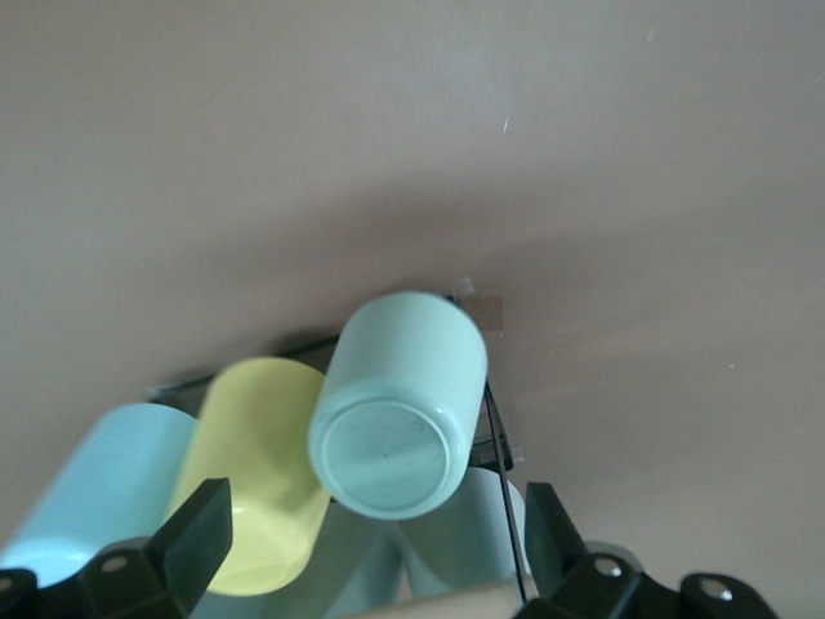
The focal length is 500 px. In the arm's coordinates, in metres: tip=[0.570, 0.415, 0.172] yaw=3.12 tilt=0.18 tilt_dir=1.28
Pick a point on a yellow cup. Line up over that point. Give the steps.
Yellow cup: at (250, 435)
Going straight down, the gripper lands at: (386, 469)
Offset right in the picture ≈ -0.059 m
Offset up in the picture ≈ -0.003 m
Picture right, in the arm's axes = (cos(yaw), sin(yaw)) = (cos(3.12), sin(3.12)) = (-1.000, 0.022)
Picture up, in the arm's axes = (-sin(yaw), cos(yaw)) = (-0.022, -1.000)
Move = offset right · picture right + offset up · picture up = -0.059 · (-1.000, 0.022) + (-0.003) · (-0.022, -1.000) = (0.059, 0.002) m
Target = tip + move = (0.570, 0.415) + (0.059, 0.002) = (0.629, 0.417) m
Distance to move = √(0.059² + 0.002²) = 0.059 m
Already lined up (within 0.02 m)? 0.059 ≥ 0.02, so no
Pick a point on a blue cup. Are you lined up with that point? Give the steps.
Blue cup: at (110, 495)
Going straight down, the gripper lands at: (386, 469)
Offset right in the picture ≈ -0.126 m
Offset up in the picture ≈ -0.035 m
Picture right, in the arm's axes = (cos(yaw), sin(yaw)) = (cos(3.12), sin(3.12)) = (-1.000, 0.022)
Picture up, in the arm's axes = (-sin(yaw), cos(yaw)) = (-0.022, -1.000)
Move = offset right · picture right + offset up · picture up = -0.126 · (-1.000, 0.022) + (-0.035) · (-0.022, -1.000) = (0.127, 0.032) m
Target = tip + move = (0.570, 0.415) + (0.127, 0.032) = (0.697, 0.447) m
Distance to move = √(0.127² + 0.032²) = 0.131 m
Lined up (within 0.02 m)? 0.131 ≥ 0.02, so no
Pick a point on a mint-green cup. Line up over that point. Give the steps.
Mint-green cup: at (400, 400)
Going straight down, the gripper lands at: (386, 469)
Offset right in the picture ≈ 0.005 m
Offset up in the picture ≈ 0.028 m
Picture right, in the arm's axes = (cos(yaw), sin(yaw)) = (cos(3.12), sin(3.12)) = (-1.000, 0.022)
Picture up, in the arm's axes = (-sin(yaw), cos(yaw)) = (-0.022, -1.000)
Move = offset right · picture right + offset up · picture up = 0.005 · (-1.000, 0.022) + 0.028 · (-0.022, -1.000) = (-0.006, -0.028) m
Target = tip + move = (0.570, 0.415) + (-0.006, -0.028) = (0.564, 0.387) m
Distance to move = √((-0.006)² + (-0.028)²) = 0.029 m
Already lined up (within 0.02 m)? 0.029 ≥ 0.02, so no
